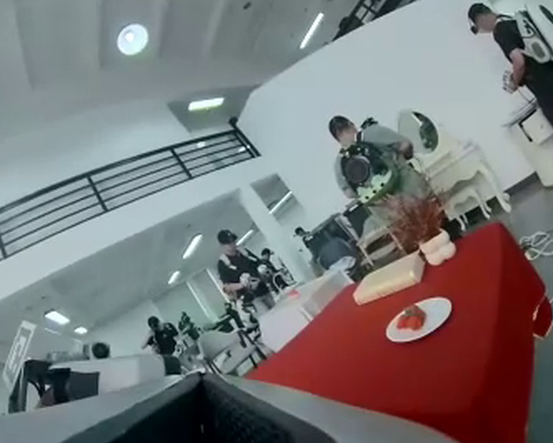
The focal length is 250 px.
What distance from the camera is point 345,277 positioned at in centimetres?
217.5

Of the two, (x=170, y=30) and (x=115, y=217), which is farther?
(x=170, y=30)

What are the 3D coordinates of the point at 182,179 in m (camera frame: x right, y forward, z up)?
(-1.493, 3.885, 0.723)

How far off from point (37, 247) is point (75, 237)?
0.534 metres

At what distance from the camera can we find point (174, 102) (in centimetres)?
459.7

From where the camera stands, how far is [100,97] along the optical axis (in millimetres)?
3607

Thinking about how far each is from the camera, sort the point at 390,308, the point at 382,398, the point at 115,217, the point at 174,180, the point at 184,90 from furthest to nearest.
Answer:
the point at 184,90 → the point at 174,180 → the point at 115,217 → the point at 390,308 → the point at 382,398

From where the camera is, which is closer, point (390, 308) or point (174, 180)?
point (390, 308)

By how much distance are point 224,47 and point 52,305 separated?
6.112 m

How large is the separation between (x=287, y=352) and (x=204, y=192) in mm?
3362

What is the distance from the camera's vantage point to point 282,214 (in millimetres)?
5017

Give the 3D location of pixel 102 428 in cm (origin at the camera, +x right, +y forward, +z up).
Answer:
(-4.6, 4.5, -5.9)

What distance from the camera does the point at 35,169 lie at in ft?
8.648

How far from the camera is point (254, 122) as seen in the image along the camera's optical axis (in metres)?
4.566

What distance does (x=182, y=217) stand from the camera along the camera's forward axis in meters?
3.617

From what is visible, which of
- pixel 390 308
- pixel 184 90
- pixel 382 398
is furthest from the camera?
pixel 184 90

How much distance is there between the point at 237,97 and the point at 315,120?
2494 mm

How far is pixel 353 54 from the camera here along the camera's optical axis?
311.4 centimetres

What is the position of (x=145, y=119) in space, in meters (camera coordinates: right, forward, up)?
(-2.286, 4.095, 1.969)

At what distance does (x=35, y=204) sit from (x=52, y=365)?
12.904 ft

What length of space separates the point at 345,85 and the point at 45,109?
182.18 inches

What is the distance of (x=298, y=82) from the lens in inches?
147.44

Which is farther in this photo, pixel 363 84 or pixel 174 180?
pixel 174 180
